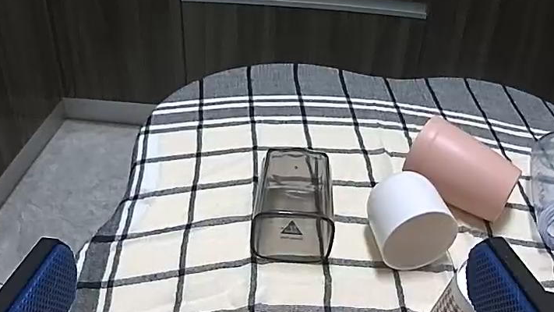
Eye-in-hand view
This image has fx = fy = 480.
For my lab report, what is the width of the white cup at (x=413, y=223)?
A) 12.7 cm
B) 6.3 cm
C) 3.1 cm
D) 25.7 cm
B)
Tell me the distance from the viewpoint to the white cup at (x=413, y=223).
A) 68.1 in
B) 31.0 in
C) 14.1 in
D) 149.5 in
C)
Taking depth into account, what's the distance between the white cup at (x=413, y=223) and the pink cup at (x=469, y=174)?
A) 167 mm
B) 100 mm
B)
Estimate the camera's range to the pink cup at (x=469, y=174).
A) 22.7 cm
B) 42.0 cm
B)
